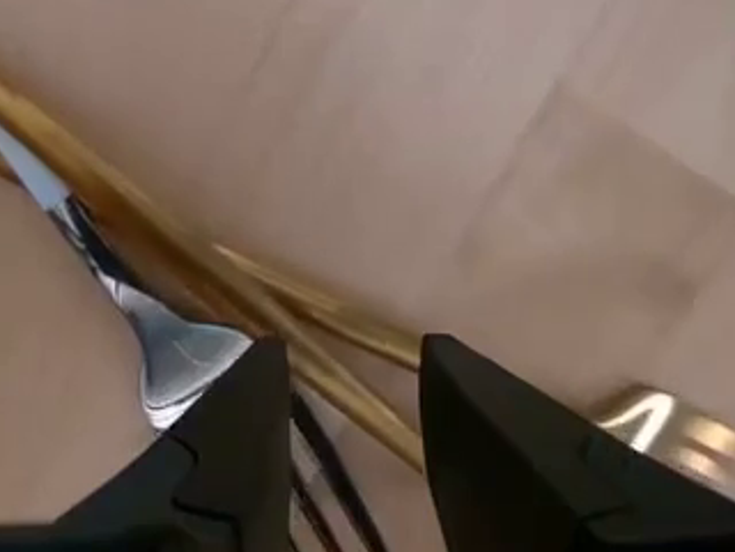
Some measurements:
3D dist point (619, 279) to point (63, 141): 105 mm
point (155, 281) depth from viewpoint: 128 mm
point (708, 369) ↔ point (619, 378) distance: 19 mm
depth reading for point (63, 141): 117 mm
point (619, 279) camera distance: 151 mm
point (237, 60) distance from viewpoint: 123 mm
